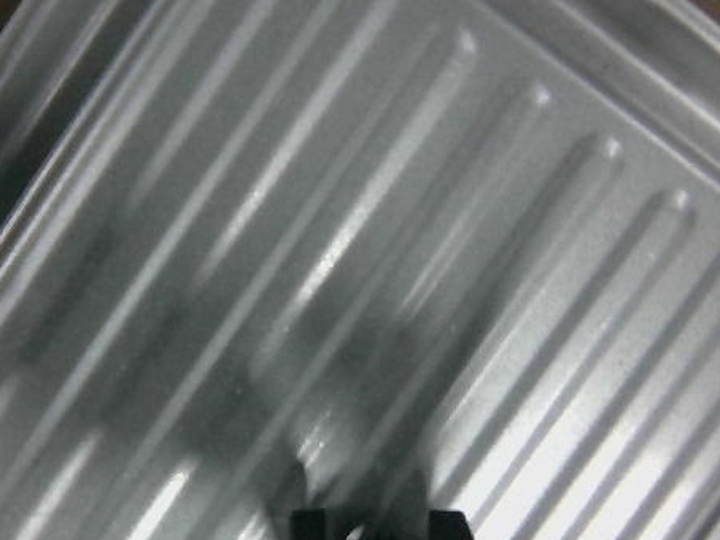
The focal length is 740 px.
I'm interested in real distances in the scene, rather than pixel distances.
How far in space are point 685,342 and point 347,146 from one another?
0.282 ft

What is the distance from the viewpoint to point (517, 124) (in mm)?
158

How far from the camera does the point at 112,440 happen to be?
15.3 cm

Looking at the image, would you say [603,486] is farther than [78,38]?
Yes

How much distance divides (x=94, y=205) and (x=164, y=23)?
3.9 centimetres

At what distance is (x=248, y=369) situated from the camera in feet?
0.509

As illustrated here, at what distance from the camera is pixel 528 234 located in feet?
0.525

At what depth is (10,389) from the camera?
0.149 metres

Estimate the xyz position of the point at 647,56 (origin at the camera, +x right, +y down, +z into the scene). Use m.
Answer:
(0.060, -0.044, 0.158)

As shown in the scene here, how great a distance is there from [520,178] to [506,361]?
0.129 ft

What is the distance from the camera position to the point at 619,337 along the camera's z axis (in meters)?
0.164

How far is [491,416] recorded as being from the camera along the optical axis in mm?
162

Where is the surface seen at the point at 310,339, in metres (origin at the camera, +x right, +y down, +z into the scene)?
(-0.010, 0.015, 0.156)

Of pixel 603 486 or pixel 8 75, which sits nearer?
pixel 8 75

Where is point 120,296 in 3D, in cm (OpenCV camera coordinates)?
(-5.0, 0.5, 15.1)

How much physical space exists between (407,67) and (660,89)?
0.176 feet

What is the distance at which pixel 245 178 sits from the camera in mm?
152

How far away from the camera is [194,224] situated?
0.497 feet

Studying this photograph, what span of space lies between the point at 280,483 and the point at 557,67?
0.106 m

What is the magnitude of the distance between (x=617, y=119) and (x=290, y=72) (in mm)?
70
